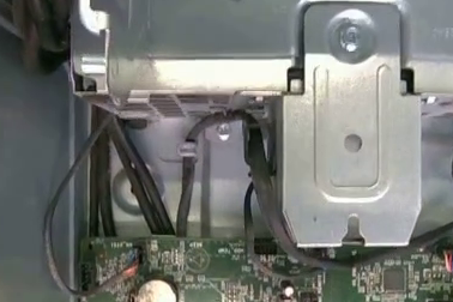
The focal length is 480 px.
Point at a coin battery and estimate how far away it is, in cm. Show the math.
Location: (156, 295)
Edge pixels: (136, 299), (177, 299)
Span in the image = 177 - 136 = 41 px
Actual span ≈ 2.1 cm
Distance = focal length * actual span / span in the image = 480 * 2.1 / 41 = 24.6 cm
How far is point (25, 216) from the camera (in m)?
0.184
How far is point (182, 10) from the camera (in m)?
0.164
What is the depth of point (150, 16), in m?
0.164
